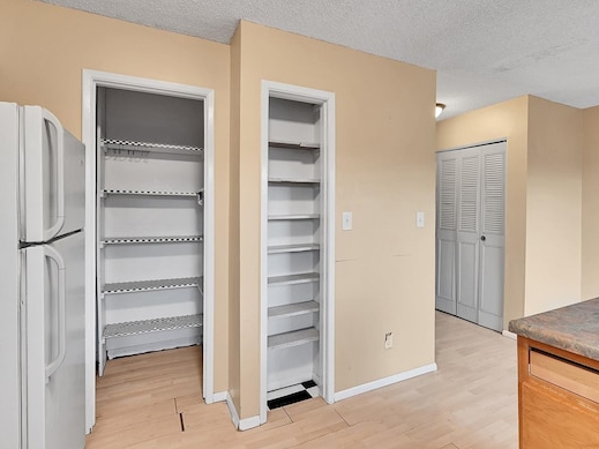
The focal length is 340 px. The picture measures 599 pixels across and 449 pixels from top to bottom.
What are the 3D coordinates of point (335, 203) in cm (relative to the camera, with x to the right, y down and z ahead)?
(26, -15, 239)

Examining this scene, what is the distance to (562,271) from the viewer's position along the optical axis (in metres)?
3.55

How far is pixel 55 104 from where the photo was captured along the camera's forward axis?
208cm

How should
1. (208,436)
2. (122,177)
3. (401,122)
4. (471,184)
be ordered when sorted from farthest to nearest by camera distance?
(471,184) → (122,177) → (401,122) → (208,436)

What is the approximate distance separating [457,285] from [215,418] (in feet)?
10.5

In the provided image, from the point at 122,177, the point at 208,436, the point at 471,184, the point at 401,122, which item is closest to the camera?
the point at 208,436

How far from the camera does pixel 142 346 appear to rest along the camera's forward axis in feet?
10.9

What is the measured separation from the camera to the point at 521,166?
10.9ft

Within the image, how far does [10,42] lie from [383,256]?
2605mm

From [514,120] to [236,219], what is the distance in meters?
3.08

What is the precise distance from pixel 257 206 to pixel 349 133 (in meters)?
0.86

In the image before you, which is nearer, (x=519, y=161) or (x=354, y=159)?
(x=354, y=159)

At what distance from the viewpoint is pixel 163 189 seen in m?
3.30

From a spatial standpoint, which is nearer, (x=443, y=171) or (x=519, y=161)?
(x=519, y=161)

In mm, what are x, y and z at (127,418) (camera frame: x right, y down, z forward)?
(-1088, 1239, 2289)

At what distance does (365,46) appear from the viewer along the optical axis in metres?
2.38

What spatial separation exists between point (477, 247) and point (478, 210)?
0.43 m

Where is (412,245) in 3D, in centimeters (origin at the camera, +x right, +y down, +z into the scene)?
(92, 17, 270)

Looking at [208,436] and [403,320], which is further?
[403,320]

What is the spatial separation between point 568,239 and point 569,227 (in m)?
0.13

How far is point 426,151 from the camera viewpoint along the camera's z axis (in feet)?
8.97

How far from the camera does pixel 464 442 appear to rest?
6.33ft

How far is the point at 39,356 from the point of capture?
4.19ft
